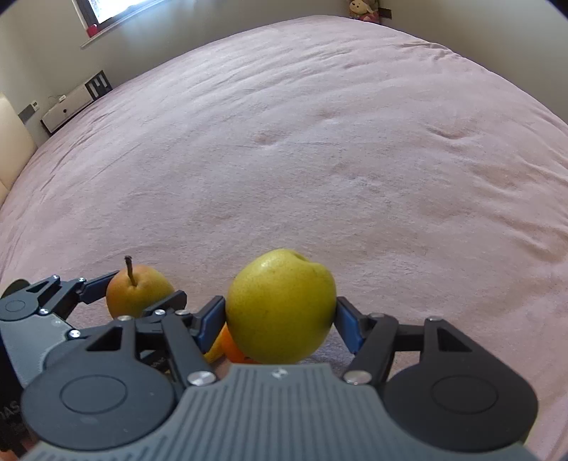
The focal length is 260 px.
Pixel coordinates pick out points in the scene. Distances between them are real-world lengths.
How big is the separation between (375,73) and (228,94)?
0.329 metres

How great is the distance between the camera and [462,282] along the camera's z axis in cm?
19.7

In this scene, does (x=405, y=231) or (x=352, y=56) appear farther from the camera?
(x=352, y=56)

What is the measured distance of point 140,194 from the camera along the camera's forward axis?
386 millimetres

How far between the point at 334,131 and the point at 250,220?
18.4 centimetres

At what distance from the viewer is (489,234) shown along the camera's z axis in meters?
0.213

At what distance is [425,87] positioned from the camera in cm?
39.9

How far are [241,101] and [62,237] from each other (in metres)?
0.459

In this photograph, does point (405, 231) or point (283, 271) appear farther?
point (405, 231)

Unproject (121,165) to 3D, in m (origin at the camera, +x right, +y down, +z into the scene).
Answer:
(-0.337, -0.154, 0.475)

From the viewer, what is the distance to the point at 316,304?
0.381 feet

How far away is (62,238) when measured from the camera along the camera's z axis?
39.5 cm

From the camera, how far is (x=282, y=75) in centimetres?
53.2

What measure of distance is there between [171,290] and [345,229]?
0.169 m

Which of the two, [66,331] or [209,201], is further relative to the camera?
[209,201]

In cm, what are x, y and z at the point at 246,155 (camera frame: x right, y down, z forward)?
(-4.9, -11.8, 36.6)

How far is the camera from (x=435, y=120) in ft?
1.088

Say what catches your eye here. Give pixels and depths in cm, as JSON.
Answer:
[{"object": "yellow-green pear", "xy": [280, 308], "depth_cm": 11.2}]
